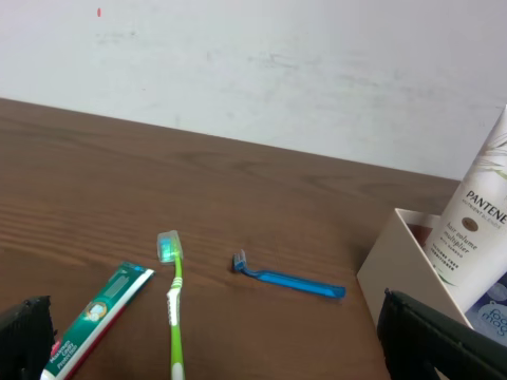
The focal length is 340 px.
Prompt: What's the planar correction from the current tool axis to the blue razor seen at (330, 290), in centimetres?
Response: right 11.6 cm / down 15.9 cm

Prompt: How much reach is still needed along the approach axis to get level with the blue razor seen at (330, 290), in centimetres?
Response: 18.3 cm

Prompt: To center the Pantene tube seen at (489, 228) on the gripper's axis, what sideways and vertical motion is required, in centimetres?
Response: right 18.8 cm / down 5.0 cm

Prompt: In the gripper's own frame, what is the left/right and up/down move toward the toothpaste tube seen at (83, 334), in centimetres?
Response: left 8.7 cm / down 12.3 cm

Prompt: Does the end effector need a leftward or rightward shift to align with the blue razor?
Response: right

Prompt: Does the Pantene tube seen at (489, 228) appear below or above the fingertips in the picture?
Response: above

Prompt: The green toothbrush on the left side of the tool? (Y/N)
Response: Y

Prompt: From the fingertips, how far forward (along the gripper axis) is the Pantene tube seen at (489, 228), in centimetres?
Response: 12.2 cm

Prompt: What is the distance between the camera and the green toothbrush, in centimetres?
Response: 33.1 cm

